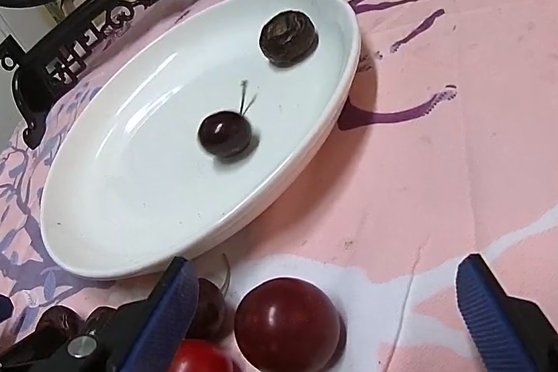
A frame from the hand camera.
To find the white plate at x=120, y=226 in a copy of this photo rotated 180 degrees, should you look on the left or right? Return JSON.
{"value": "right"}

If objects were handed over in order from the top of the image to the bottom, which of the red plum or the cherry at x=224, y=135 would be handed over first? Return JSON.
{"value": "the cherry"}

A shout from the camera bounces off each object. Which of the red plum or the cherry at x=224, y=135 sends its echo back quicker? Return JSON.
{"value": "the red plum"}

